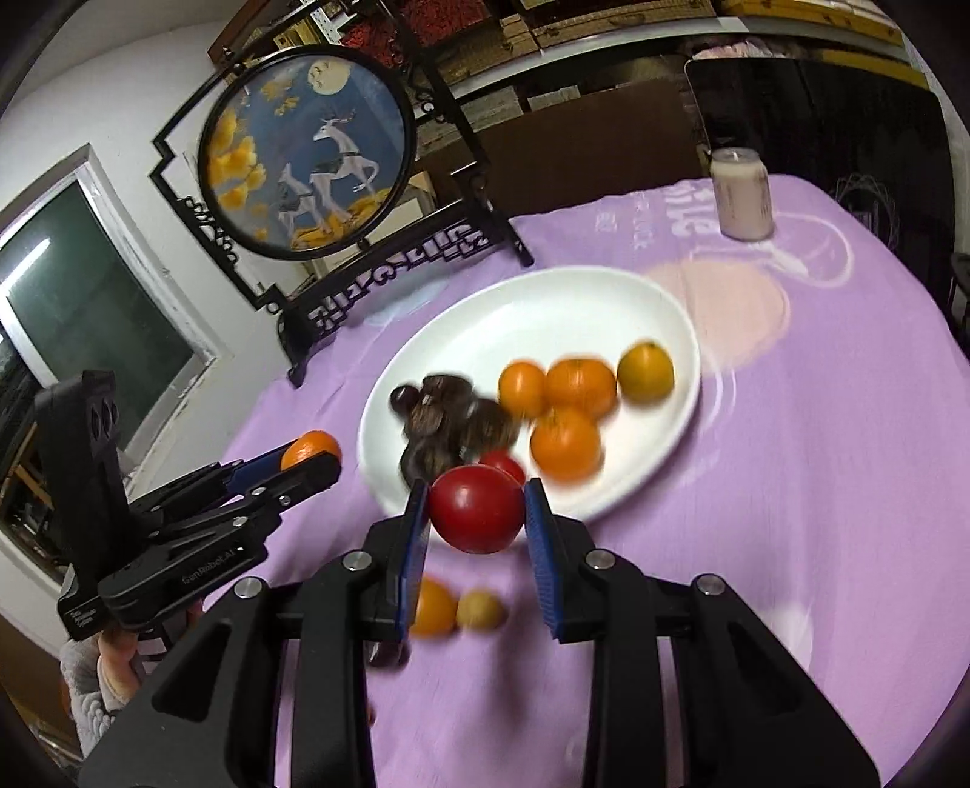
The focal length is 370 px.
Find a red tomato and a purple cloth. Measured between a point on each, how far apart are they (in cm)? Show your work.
Red tomato: at (476, 508), depth ≈ 11.0 cm
Purple cloth: at (788, 485), depth ≈ 14.3 cm
Offset across the image ≈ 16.5 cm
Depth offset = 14.3 - 11.0 = 3.3 cm
Straight-line distance = √(offset across the image² + depth offset²) = √(16.5² + 3.3²) = 16.8 cm
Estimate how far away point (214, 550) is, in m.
0.105
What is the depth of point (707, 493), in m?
0.170
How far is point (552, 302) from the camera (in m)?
0.331
